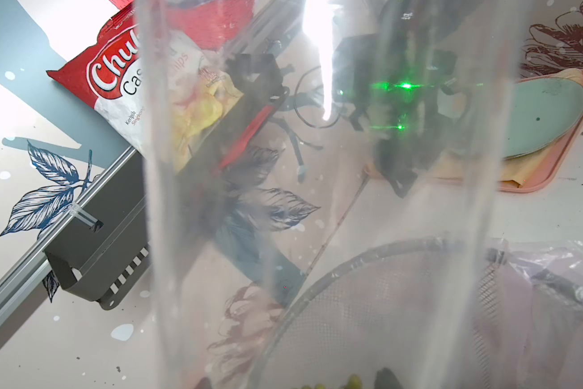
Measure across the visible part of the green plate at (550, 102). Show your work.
Actual size ~ 10.6 cm
Opposite edges: (511, 114), (575, 124)
Apparent size = sqrt((575 - 511)**2 + (124 - 114)**2) = 65 px
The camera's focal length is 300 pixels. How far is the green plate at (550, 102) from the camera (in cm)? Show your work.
Depth = focal length * actual size / apparent size = 300 * 10.6 / 65 = 48.9 cm
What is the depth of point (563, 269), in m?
0.15
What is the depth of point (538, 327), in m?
0.17
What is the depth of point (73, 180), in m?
0.47
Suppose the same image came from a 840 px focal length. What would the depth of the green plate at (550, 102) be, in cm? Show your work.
Depth = focal length * actual size / apparent size = 840 * 10.6 / 65 = 137.0 cm
